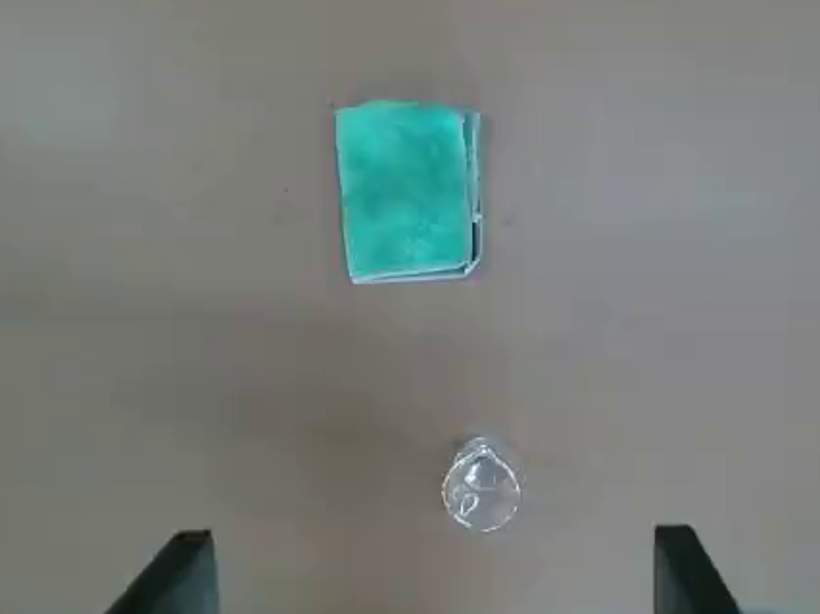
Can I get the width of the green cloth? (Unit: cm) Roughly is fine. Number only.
11
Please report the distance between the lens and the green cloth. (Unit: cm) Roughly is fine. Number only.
62
